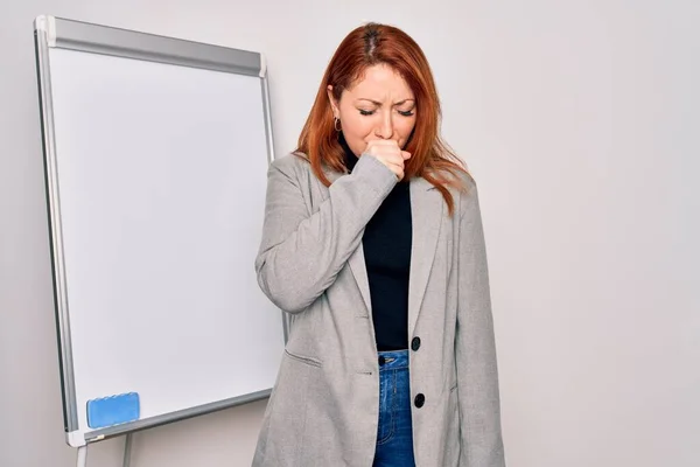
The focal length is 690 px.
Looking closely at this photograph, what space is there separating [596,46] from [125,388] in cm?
154

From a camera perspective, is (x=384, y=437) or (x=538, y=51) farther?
(x=538, y=51)

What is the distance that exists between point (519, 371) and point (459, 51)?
0.98 metres

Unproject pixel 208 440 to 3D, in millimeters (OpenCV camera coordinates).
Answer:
(-462, 675, 2238)

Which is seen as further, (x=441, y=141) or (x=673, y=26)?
(x=673, y=26)

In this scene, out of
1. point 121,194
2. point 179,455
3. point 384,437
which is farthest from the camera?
point 179,455

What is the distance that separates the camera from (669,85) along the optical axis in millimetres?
1787

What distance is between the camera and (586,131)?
1904 mm

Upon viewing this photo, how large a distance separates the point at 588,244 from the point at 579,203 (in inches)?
4.6

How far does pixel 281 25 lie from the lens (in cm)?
233

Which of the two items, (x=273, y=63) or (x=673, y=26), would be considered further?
(x=273, y=63)

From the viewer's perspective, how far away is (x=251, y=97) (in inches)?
82.8

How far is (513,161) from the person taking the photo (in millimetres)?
2010

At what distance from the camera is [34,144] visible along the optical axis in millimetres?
1916

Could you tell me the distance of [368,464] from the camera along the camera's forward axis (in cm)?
118

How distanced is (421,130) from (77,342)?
3.13 ft

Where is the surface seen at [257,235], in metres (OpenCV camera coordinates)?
(-0.28, 0.01, 2.05)

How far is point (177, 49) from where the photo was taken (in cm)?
190

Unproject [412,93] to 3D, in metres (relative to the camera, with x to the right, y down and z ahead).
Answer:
(0.12, -0.26, 1.27)

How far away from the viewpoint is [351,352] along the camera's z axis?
121cm

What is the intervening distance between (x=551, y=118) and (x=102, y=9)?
1.35 meters

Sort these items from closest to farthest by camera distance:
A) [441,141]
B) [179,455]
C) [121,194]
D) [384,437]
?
[384,437] < [441,141] < [121,194] < [179,455]

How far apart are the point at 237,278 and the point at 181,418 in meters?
0.42
